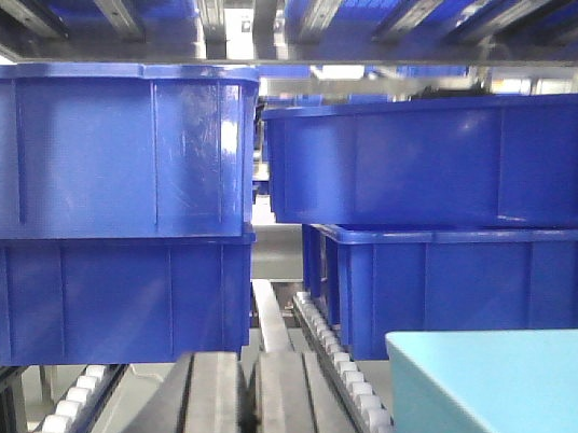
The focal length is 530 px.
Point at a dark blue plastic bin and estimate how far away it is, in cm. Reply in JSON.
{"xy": [47, 150], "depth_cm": 55.6}
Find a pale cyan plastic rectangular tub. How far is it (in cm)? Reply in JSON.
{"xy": [495, 408], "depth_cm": 46.1}
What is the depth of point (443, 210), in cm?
74.8
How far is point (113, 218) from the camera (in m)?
0.572
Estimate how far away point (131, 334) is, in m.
0.679
